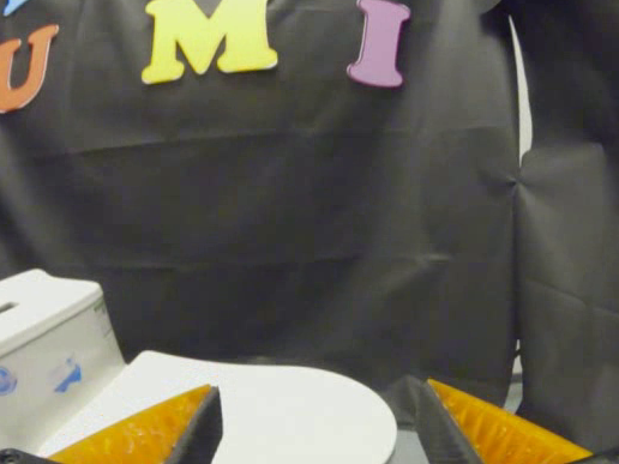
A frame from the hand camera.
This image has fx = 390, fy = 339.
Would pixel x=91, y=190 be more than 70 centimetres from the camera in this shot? yep
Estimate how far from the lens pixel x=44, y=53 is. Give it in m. 0.940 metres
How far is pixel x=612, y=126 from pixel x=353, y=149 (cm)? 67.3 centimetres
